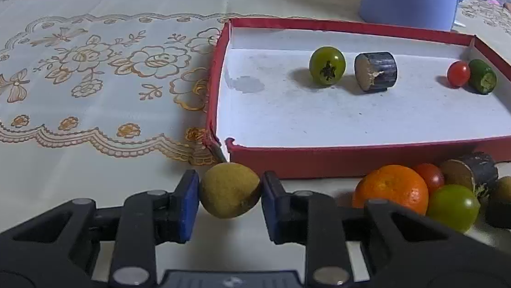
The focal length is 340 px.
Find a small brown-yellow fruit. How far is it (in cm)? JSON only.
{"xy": [230, 190], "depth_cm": 13.2}
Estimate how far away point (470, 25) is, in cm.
48.0
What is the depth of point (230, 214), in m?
0.133
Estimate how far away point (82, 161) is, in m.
0.219
